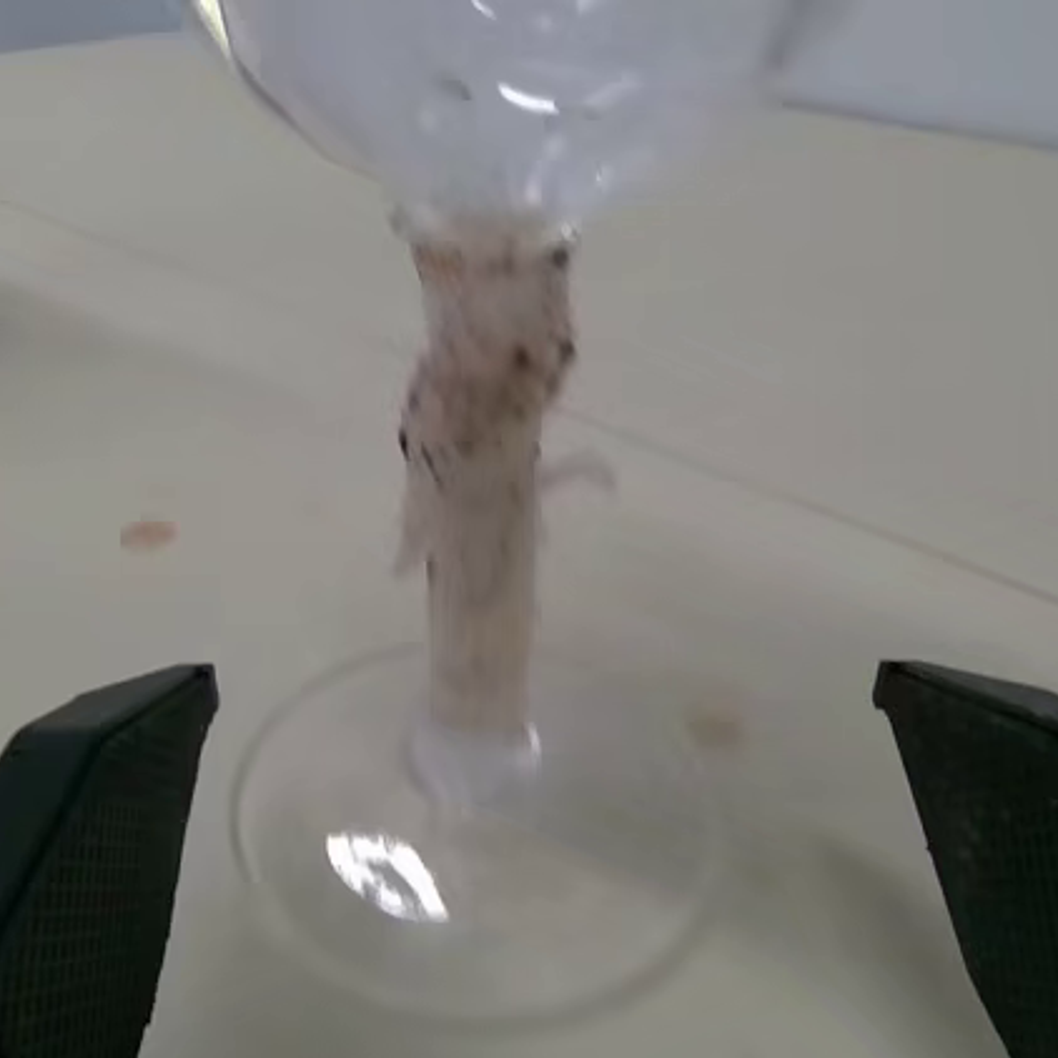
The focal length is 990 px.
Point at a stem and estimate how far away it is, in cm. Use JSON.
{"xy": [497, 357], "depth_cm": 9.7}
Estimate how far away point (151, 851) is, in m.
0.082
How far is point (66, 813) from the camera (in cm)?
6.7
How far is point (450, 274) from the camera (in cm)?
9.5
